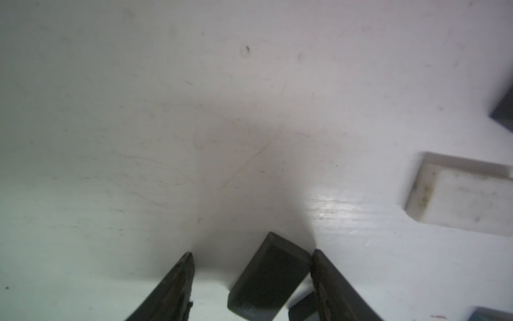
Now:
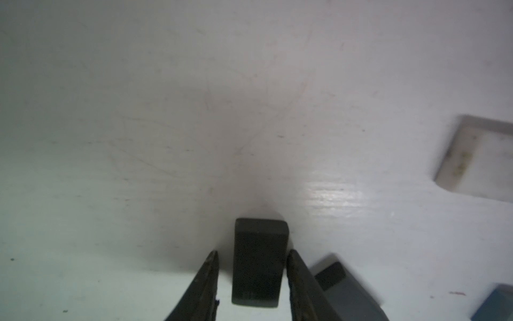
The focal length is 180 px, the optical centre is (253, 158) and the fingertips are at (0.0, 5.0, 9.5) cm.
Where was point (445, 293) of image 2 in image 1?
[426, 316]
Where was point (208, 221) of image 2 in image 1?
[196, 249]
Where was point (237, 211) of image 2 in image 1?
[224, 240]
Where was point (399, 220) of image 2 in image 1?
[376, 246]
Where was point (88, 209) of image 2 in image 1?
[83, 238]
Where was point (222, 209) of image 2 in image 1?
[210, 237]
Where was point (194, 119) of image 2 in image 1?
[183, 157]
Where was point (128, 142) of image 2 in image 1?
[122, 177]
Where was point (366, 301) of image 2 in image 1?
out of view
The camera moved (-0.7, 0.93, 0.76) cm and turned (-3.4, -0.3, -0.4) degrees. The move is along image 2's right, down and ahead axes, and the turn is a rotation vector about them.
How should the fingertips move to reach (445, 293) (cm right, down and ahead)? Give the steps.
In image 1: (426, 316)
Lens distortion: small
Without the rotation = (426, 316) rotated by (3.4, 0.3, 0.4) degrees = (418, 300)
Disparity in x = 418 − 445 = -27 px
Pixels from centre = 418 − 253 = 165 px
Depth = (focal length × move right − pixels from centre × move ahead) ÷ disparity = (180 × (-0.7) − 165 × 0.76) ÷ (-27) = (-126 − 125.4) ÷ (-27) = -251.4 ÷ (-27) = 9.3 cm
Right of the camera ≈ 9.9 cm
Down from the camera ≈ 6.5 cm
Offset = (right, down, depth) − fingertips = (9.9, 6.5, 9.3) − (0.0, 5.0, 9.5) = (9.9, 1.5, -0.2) cm
Between the fingers? no
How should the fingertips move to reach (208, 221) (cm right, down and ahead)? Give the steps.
In image 1: (196, 249)
Lens distortion: small, but non-square pixels can throw off triangulation
Depth ≈ 9.1 cm
Right of the camera ≈ -2.3 cm
Down from the camera ≈ 3.0 cm
Offset = (right, down, depth) − fingertips = (-2.3, 3.0, 9.1) − (0.0, 5.0, 9.5) = (-2.3, -2.0, -0.4) cm
Between the fingers? no
